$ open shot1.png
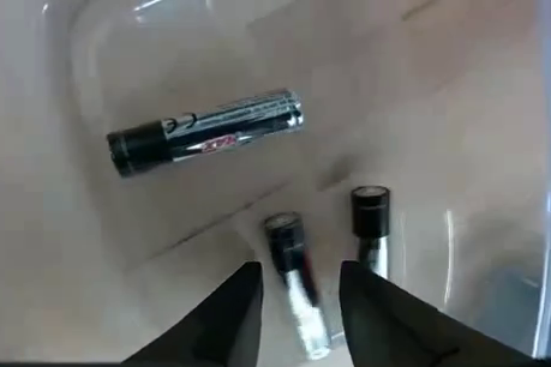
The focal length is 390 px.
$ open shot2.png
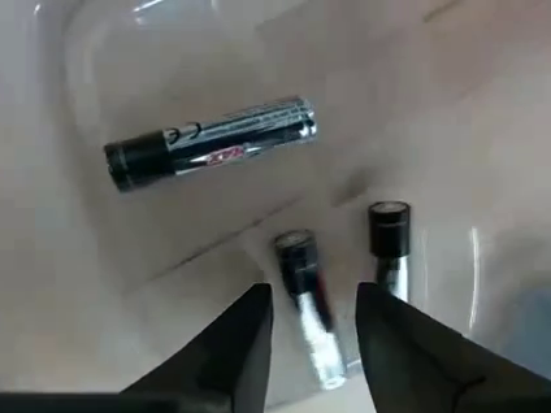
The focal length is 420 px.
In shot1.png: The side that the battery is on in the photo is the left.
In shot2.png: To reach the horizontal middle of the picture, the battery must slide right.
